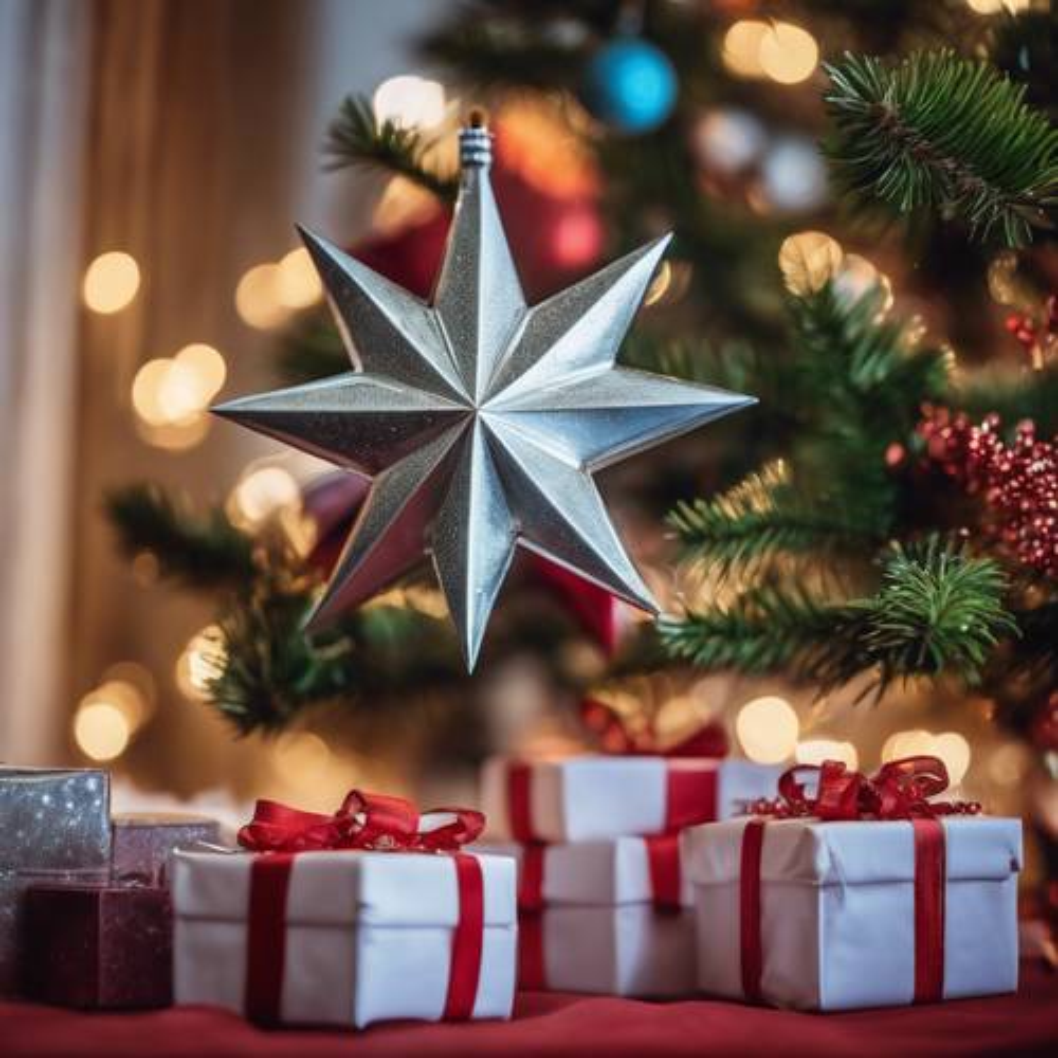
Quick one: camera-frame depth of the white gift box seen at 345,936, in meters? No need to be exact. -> 0.72 meters
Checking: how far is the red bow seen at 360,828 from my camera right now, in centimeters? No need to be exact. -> 76 centimeters
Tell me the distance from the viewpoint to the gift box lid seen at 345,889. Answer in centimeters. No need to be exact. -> 72 centimeters
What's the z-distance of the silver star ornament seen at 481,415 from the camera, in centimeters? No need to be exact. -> 79 centimeters
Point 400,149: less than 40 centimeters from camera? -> no
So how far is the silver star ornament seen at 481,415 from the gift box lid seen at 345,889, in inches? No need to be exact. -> 6 inches
